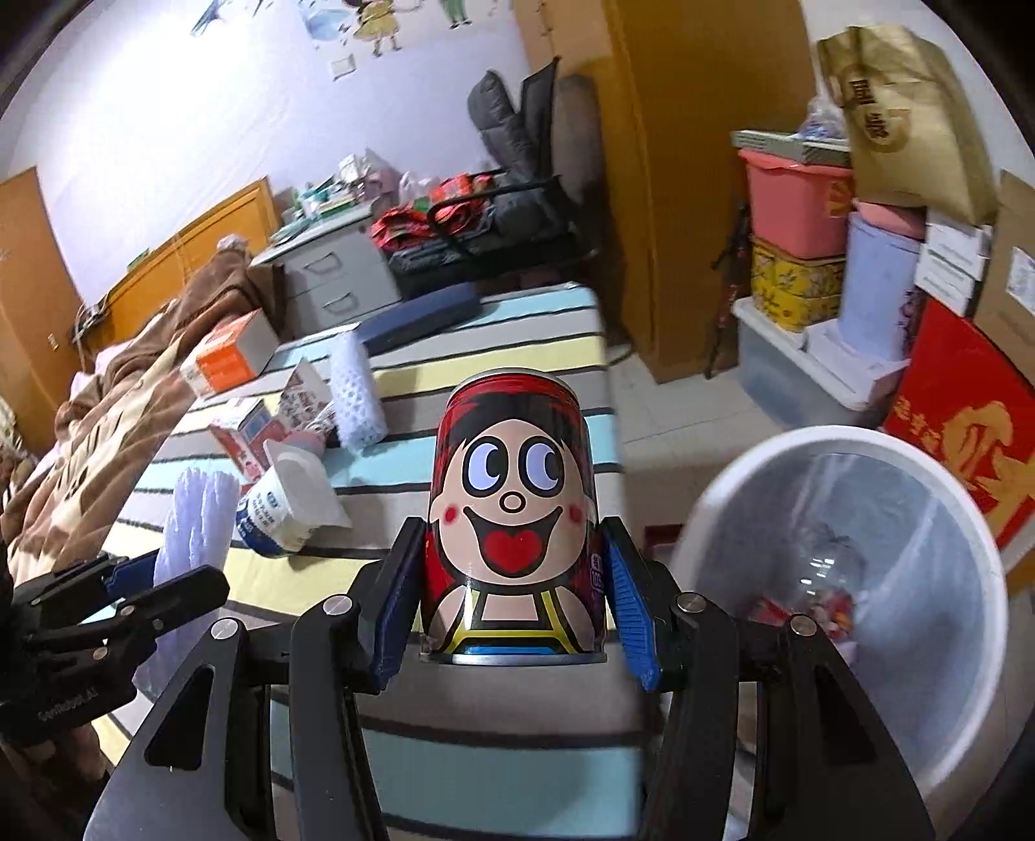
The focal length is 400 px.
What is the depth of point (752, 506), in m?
0.204
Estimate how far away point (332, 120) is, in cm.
101.3
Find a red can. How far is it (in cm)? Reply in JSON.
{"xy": [512, 559], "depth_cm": 8.8}
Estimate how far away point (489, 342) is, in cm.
36.9
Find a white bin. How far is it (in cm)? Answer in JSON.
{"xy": [781, 378], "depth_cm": 72.9}
